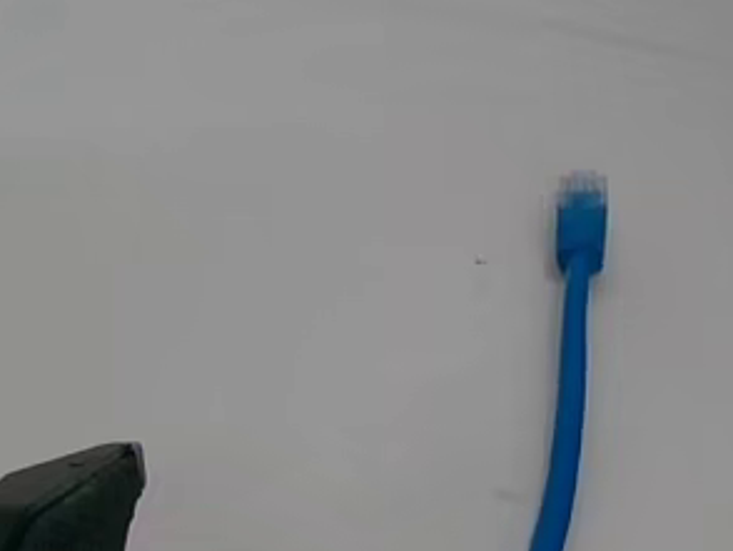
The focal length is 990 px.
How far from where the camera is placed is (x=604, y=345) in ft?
0.66

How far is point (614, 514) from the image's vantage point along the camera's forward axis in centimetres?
16.5

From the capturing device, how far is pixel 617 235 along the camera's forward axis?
23.4cm

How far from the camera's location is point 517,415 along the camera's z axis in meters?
0.18

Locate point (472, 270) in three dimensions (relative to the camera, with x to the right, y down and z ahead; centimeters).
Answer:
(2.2, -0.1, 21.0)

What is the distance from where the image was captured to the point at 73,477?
8.5 centimetres

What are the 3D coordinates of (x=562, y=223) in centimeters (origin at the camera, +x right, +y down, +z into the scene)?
(4.3, -1.1, 21.8)

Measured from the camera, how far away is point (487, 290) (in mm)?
206

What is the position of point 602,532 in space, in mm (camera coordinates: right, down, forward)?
(40, 43, 162)

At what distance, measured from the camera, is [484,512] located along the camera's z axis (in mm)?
160

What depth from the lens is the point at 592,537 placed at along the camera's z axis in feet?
0.53

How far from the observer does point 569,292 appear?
0.20 metres
